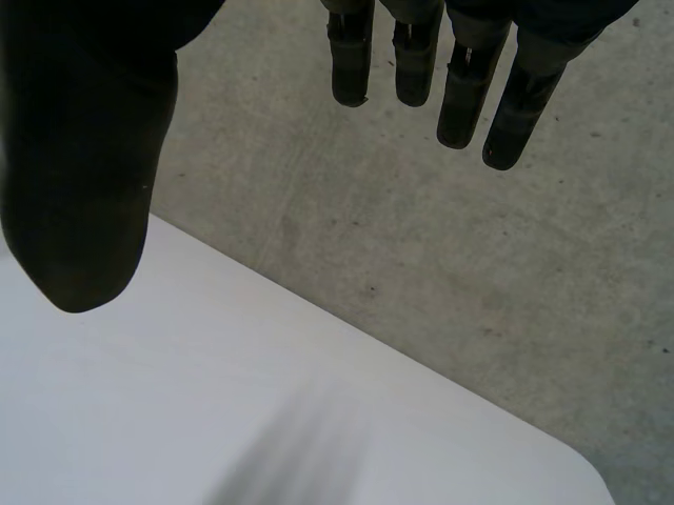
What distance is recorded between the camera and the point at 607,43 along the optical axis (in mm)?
571

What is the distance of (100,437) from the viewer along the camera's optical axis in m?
0.328

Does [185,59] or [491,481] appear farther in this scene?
[185,59]

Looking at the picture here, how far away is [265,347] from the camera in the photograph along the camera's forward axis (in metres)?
0.551

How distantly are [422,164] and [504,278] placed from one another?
0.224m

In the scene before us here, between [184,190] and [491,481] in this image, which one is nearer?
[491,481]

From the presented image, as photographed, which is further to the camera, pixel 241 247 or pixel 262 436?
pixel 241 247

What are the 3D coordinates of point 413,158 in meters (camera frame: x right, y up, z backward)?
(0.129, 0.147, -0.669)

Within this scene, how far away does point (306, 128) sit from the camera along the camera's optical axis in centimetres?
71.0

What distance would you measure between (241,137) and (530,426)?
0.695m

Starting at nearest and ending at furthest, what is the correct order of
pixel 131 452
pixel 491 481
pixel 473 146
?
pixel 131 452, pixel 491 481, pixel 473 146

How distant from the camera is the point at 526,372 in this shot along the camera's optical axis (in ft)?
2.211

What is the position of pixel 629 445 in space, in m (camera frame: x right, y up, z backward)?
(0.466, -0.310, -0.647)

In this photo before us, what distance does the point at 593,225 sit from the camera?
24.10 inches

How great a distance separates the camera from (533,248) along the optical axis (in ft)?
2.102

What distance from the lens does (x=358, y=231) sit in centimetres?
71.4

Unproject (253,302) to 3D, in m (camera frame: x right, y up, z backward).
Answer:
(-0.126, -0.084, -0.656)

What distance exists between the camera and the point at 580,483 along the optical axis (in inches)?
22.64

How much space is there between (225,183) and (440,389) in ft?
1.695

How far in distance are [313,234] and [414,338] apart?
25.2cm

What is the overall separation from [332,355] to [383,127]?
1.209 feet

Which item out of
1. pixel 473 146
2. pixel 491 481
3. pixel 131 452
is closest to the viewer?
pixel 131 452

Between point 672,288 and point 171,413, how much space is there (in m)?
0.683
